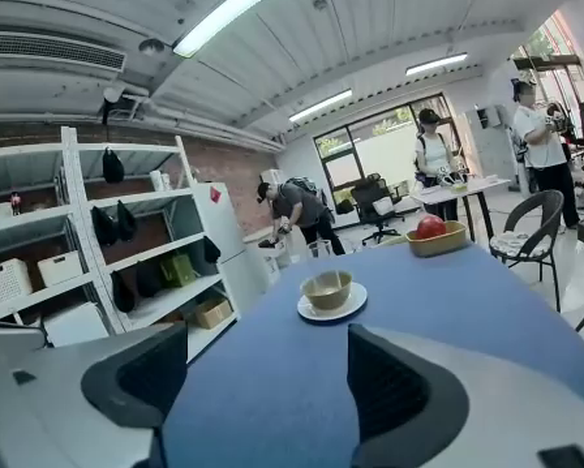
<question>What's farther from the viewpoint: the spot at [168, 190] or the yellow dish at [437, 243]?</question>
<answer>the spot at [168, 190]</answer>
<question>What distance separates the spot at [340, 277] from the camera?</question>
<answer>about 46.4 cm</answer>
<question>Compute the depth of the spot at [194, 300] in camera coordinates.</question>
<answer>about 200.3 cm</answer>
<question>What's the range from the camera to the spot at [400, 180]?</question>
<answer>about 433.8 cm</answer>
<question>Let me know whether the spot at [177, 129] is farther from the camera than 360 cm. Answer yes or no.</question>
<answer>no</answer>
